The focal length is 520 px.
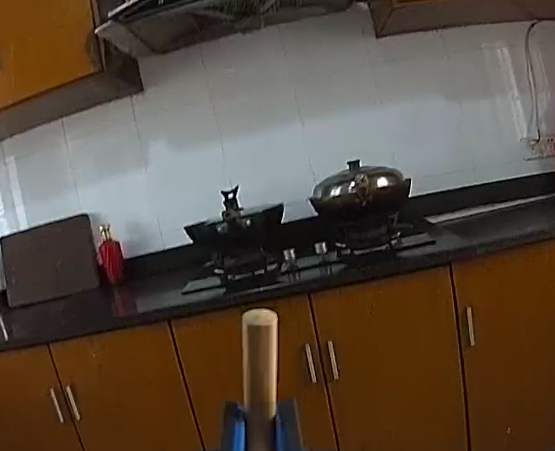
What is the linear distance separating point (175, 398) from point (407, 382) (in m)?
0.631

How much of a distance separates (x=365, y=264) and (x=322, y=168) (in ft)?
1.967

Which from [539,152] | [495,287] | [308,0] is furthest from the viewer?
[539,152]

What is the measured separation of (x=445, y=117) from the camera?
1.801 meters

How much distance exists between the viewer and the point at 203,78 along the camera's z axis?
183.7cm

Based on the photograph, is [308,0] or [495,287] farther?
[308,0]

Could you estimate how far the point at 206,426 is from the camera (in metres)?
1.342

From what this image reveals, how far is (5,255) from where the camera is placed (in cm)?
185.0

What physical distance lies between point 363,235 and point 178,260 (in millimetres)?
714

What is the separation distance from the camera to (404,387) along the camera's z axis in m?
1.311

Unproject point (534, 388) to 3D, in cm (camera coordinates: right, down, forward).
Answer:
(73.8, 44.1, 129.2)

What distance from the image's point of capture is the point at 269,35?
1.815m

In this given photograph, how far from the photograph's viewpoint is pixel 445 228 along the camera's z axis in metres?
1.553

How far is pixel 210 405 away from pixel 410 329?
1.882 ft

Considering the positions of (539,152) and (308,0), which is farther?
(539,152)

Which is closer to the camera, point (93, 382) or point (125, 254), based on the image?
point (93, 382)

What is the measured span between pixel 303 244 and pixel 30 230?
1071 mm

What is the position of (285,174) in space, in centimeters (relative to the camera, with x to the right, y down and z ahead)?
(2.7, -18.4, 184.3)

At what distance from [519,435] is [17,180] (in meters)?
2.027

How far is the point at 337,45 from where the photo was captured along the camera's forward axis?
1.805 metres

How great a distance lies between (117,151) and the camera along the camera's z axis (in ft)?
6.145

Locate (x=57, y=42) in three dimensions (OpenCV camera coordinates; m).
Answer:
(-0.686, -0.600, 1.476)

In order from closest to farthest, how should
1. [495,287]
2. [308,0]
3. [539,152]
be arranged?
[495,287]
[308,0]
[539,152]
